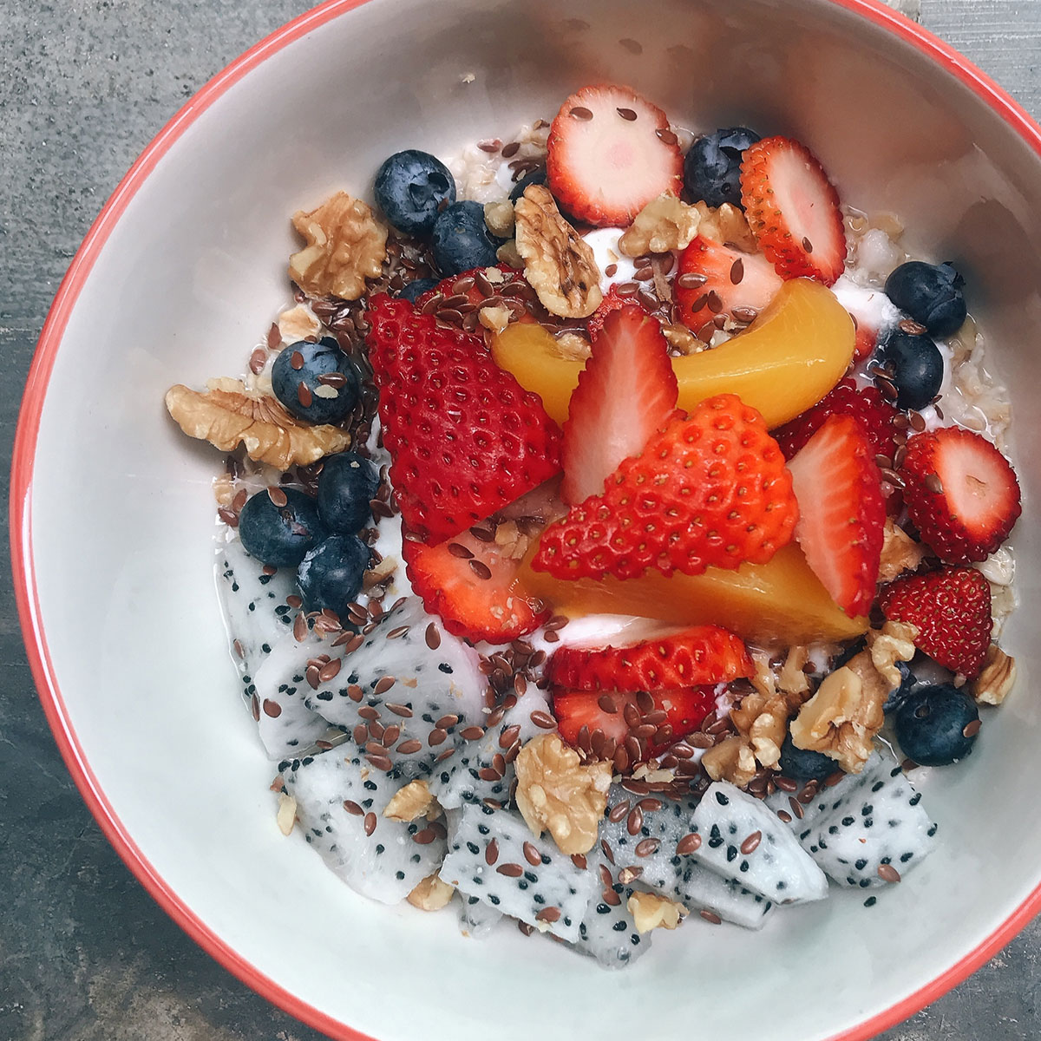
> Where along the depth axis is the sliced peach at (735, 365), counting from the camera, in cm?
approx. 22cm
> At what distance from the camera does the halved strawberry at (618, 401) appear, in cm?
approx. 21cm
> I'd like the distance from the camera to the whole strawberry slice at (682, 503). Report lengths in cm.
approx. 20cm
> how far the whole strawberry slice at (682, 503) from the sliced peach at (735, 365)
Report lengths in cm.
approx. 3cm
> what is distance of the chopped walnut piece at (252, 425) to the camera
Report lengths in cm.
approx. 23cm
> What's the depth to the blueberry at (310, 384), in cm?
approx. 23cm
> Please verify whether the lens is less than 40cm from the walnut half at (561, 792).
yes
